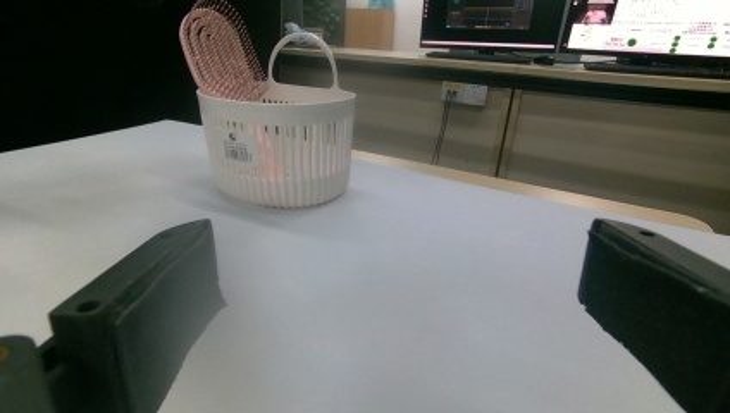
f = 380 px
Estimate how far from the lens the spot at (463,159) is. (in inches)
~61.0 inches
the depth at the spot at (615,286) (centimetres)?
~7.6 centimetres
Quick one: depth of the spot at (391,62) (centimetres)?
~148.7 centimetres
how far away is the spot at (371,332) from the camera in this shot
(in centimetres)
~21.9 centimetres
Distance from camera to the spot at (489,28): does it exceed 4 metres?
No
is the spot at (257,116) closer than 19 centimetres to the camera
No
